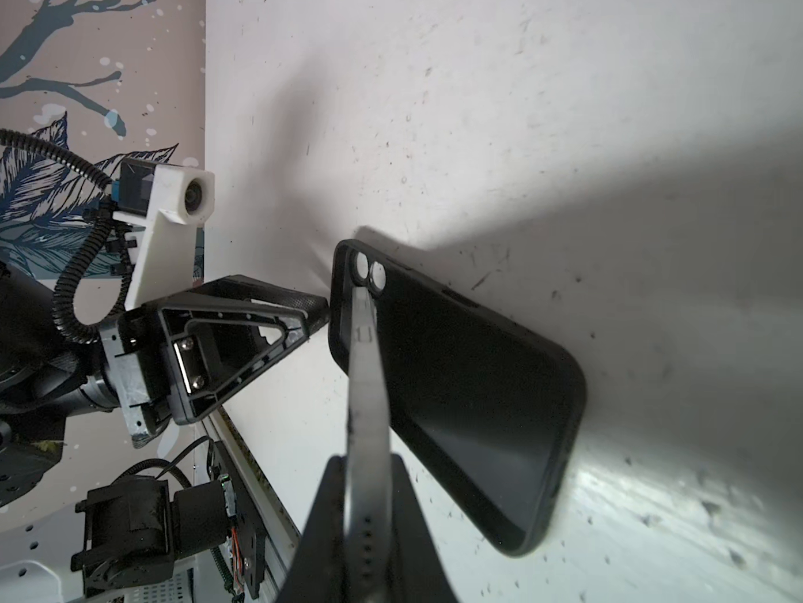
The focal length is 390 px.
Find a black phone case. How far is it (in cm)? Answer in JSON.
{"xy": [461, 402], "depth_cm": 15.4}
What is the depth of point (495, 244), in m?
0.146
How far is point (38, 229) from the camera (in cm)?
60.6
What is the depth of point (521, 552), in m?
0.133
